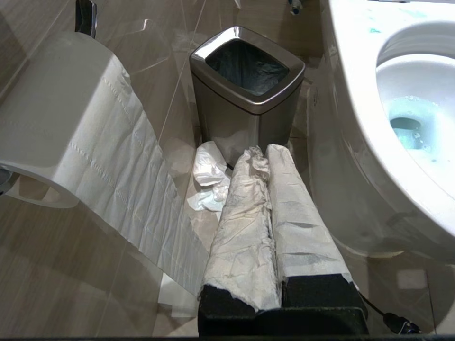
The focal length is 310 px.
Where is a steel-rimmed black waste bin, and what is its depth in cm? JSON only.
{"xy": [247, 95], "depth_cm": 61.5}
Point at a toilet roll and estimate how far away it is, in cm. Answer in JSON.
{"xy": [47, 122], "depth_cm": 17.6}
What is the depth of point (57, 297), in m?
0.333
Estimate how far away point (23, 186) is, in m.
0.187
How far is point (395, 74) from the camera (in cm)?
59.1
